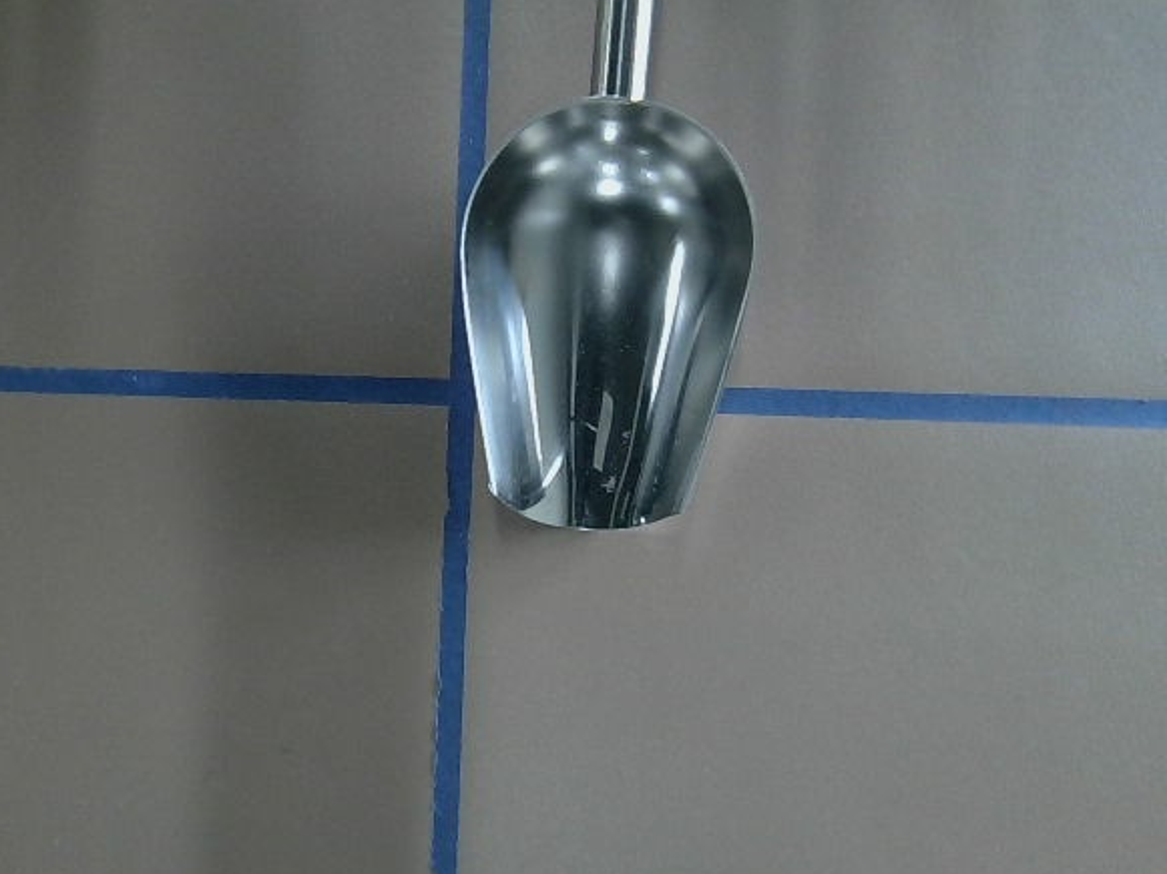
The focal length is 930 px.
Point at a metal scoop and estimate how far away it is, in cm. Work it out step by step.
Pixel: (609, 328)
Opposite edges: (458, 249), (752, 249)
Apparent size = 752 - 458 = 294 px
Real size ≈ 9.6 cm
Distance = focal length × real size / apparent size = 930 × 9.6 / 294 = 30.4 cm
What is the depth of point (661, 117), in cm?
29.7
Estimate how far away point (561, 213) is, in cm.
31.0
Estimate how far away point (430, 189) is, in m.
0.352
